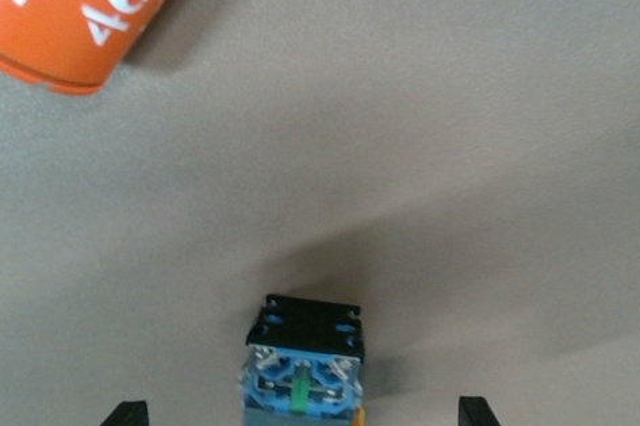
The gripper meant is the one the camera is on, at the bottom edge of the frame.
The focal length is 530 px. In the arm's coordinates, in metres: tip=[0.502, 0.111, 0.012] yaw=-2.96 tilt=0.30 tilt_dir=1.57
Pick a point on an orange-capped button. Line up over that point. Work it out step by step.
Orange-capped button: pixel (302, 377)
Where the gripper would land: (306, 410)
Gap right in the picture ~ 0.000 m
Gap up in the picture ~ 0.015 m
Picture right, in the arm's axes = (cos(yaw), sin(yaw)) = (cos(-2.96), sin(-2.96)) = (-0.984, -0.181)
Picture up, in the arm's axes = (-sin(yaw), cos(yaw)) = (0.181, -0.984)
Move = gap right * picture right + gap up * picture up = 0.000 * (-0.984, -0.181) + 0.015 * (0.181, -0.984) = (0.003, -0.015) m
New position = tip + move = (0.502, 0.111) + (0.003, -0.015) = (0.505, 0.096) m
Length of the move = sqrt(0.003**2 + (-0.015)**2) = 0.015 m
Lined up before the move (within 0.02 m)? 0.015 < 0.02, so yes
